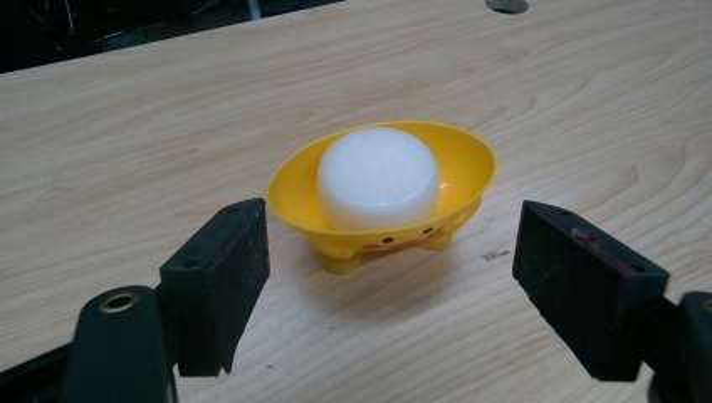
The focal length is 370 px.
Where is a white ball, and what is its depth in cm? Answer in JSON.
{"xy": [378, 177], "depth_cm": 18.6}
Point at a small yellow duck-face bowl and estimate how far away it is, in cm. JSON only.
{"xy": [464, 153], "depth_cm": 22.1}
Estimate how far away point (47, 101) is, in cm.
32.0
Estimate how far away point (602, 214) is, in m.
0.249
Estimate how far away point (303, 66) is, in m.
0.352
